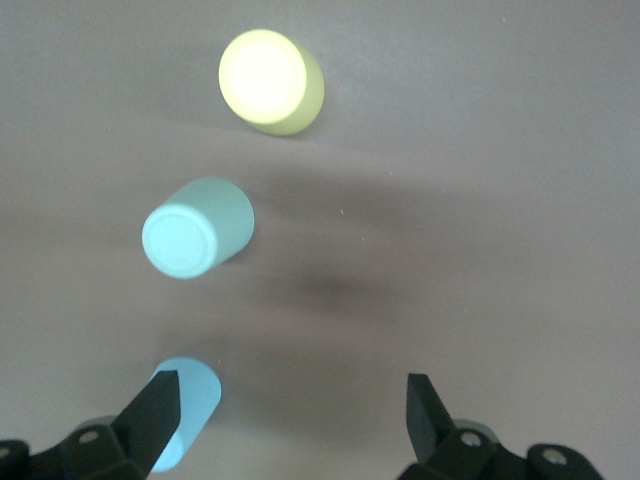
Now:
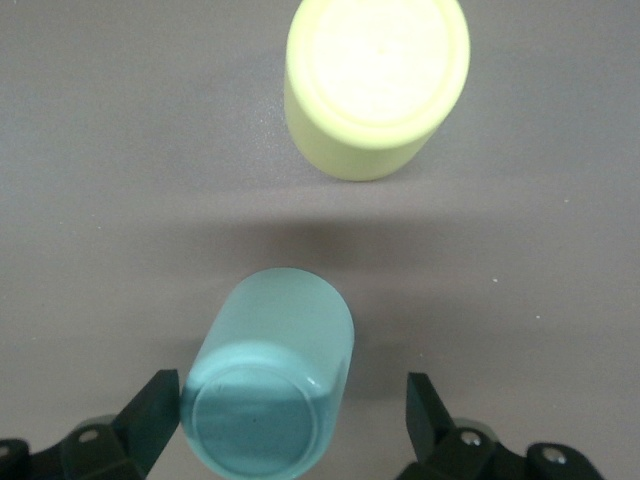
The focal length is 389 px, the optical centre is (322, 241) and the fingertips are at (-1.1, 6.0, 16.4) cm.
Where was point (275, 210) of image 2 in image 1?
[220, 141]
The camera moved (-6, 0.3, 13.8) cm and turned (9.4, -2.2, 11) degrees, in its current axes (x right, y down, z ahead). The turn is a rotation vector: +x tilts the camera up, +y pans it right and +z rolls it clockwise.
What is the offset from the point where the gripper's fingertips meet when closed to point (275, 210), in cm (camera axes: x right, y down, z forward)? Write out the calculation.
Match in image 1: (220, 141)
Lens distortion: small
With the camera's turn undone = (220, 141) rotated by (-9.4, 2.2, -11) degrees = (227, 226)
Disparity in x = 227 - 275 = -48 px
Pixels from centre = 227 - 322 = -95 px
Depth = (focal length * move right - pixels from centre * move ahead) / disparity = (389 * (-6) - (-95) * 13.8) / (-48) = (-2334 - (-1311)) / (-48) = -1023 / (-48) = 21.3 cm
Right of the camera = (x - centre x) * depth / focal length = (275 - 322) * 21.3 / 389 = -2.6 cm
Down from the camera = (y - centre y) * depth / focal length = (210 - 241) * 21.3 / 389 = -1.7 cm
From the fingertips = (right, down, depth) - fingertips = (-2.6, -1.7, 21.3) - (-1.1, 6.0, 16.4) = (-1.5, -7.7, 4.9) cm
Between the fingers? no
